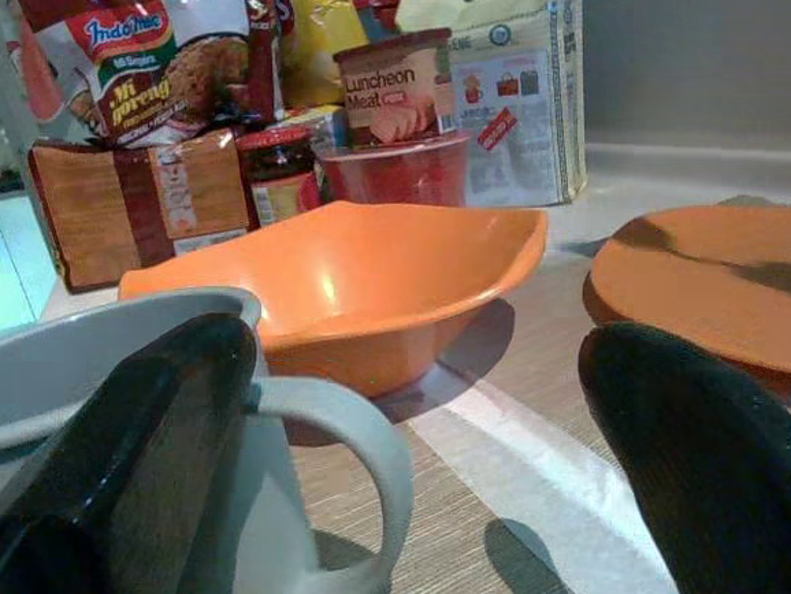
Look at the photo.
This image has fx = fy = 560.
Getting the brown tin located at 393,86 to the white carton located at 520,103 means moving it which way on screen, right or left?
Right
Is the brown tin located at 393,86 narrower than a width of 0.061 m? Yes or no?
No
